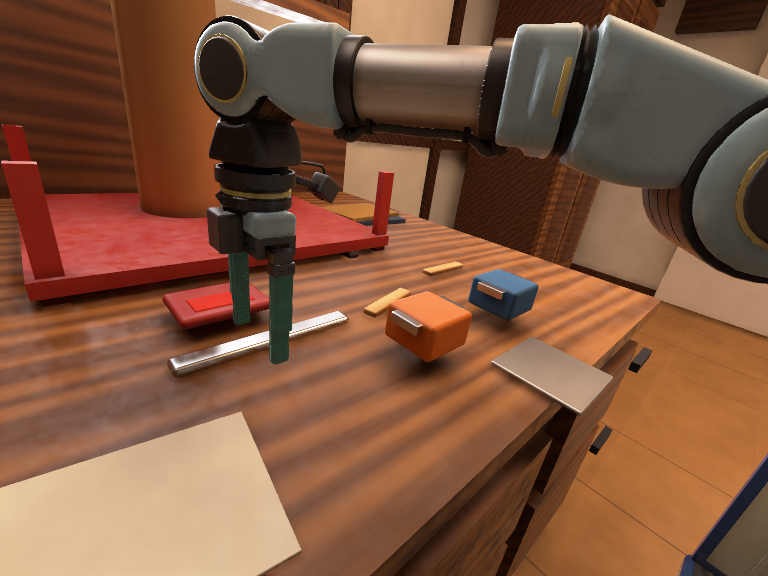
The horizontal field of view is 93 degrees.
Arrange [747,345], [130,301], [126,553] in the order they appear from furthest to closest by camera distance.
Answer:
[747,345]
[130,301]
[126,553]

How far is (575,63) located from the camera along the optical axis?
0.20 m

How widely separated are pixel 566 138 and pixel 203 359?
40.6cm

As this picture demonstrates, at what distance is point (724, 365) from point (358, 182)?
2.48 metres

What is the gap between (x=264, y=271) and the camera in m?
0.69

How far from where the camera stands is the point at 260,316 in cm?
53.5

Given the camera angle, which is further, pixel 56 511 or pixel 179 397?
pixel 179 397

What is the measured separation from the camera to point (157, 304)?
0.53 m

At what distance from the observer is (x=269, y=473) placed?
11.97 inches

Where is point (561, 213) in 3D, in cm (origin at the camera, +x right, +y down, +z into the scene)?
(132.9, -55.8, 271.0)

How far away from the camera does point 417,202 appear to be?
108.40 inches

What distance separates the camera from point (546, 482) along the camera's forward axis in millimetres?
635

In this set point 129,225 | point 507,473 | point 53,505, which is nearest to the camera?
point 53,505

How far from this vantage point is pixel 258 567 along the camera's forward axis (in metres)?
0.24

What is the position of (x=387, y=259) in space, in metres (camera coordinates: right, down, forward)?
(0.008, -0.066, 0.838)

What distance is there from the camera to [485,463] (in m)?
0.34

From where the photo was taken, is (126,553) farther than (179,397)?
No

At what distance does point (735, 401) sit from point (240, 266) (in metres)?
2.49

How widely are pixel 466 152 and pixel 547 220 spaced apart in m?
0.94

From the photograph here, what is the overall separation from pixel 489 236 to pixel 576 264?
124.6cm

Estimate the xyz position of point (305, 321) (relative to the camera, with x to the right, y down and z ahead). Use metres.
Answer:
(-0.112, 0.048, 0.514)

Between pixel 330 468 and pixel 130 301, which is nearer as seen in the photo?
pixel 330 468

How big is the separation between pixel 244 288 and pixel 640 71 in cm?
38.3
